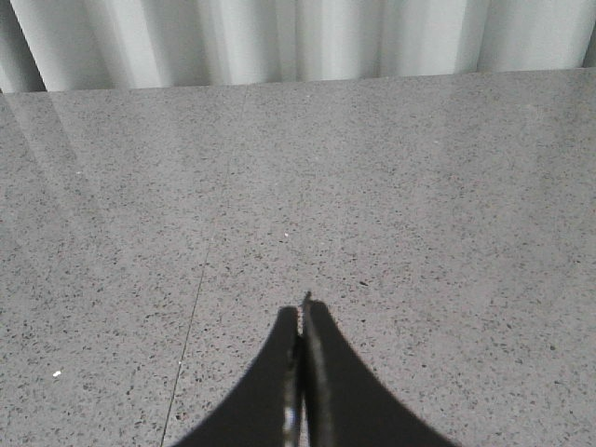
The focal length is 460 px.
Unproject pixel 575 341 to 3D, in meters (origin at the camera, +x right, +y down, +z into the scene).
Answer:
(0.179, 0.082, 0.295)

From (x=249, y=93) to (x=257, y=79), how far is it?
38 mm

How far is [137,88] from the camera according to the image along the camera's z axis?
24.38 inches

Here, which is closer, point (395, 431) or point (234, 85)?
point (395, 431)

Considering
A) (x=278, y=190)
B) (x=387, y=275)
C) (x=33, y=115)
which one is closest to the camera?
(x=387, y=275)

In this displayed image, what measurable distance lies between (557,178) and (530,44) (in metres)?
0.265

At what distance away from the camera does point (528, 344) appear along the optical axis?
295mm

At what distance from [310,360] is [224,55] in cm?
58.2

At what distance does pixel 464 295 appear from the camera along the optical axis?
32.7cm

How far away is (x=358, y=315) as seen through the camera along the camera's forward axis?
0.319m

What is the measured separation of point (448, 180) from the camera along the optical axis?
1.419ft

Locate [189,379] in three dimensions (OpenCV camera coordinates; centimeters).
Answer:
(-6.6, 10.4, 28.8)

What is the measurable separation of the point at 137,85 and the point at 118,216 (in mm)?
292

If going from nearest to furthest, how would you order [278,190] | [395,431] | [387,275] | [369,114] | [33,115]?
[395,431]
[387,275]
[278,190]
[369,114]
[33,115]

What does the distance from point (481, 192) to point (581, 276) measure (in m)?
0.110

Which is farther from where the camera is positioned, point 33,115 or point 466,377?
point 33,115

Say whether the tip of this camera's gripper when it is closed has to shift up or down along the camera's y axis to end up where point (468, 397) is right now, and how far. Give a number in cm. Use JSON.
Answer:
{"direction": "down", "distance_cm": 7.6}

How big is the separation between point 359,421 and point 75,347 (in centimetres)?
29.6

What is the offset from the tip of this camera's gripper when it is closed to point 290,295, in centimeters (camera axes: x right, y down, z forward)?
(-0.7, 2.9, 21.9)

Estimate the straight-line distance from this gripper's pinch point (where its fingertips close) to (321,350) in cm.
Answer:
2.9

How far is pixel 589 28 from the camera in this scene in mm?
582

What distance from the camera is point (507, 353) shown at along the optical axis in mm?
291

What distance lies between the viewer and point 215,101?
22.85 inches

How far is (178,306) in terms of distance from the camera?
0.332m

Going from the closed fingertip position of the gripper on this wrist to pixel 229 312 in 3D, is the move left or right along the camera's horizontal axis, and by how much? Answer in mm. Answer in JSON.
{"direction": "left", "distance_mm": 50}

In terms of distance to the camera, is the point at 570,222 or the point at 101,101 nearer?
the point at 570,222

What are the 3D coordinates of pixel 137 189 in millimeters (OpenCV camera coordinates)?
(-152, -23, 445)
